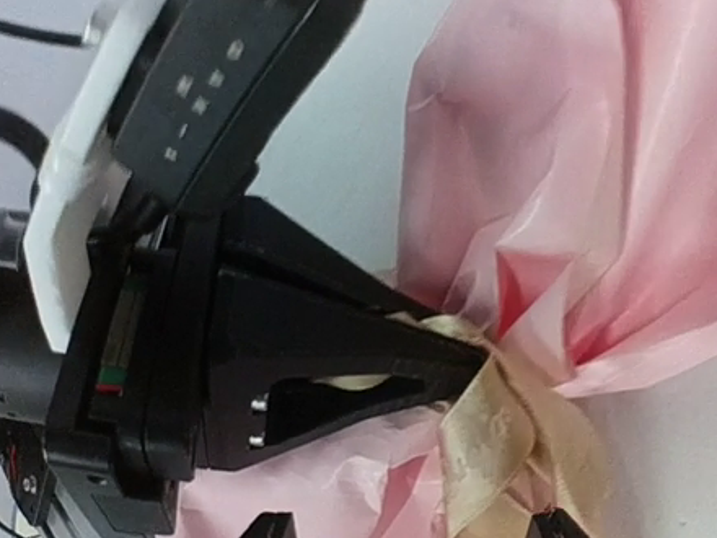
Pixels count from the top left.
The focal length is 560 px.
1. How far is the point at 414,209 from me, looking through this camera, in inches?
It's 7.1 in away.
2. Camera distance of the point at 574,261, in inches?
Close to 5.5 in.
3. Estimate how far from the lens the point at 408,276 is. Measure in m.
Looks like 0.181 m.
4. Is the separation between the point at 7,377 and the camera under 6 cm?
no
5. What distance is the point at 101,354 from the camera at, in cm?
Looks like 10.0 cm.
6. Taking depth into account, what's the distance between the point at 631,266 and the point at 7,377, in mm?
Estimated: 162 mm.
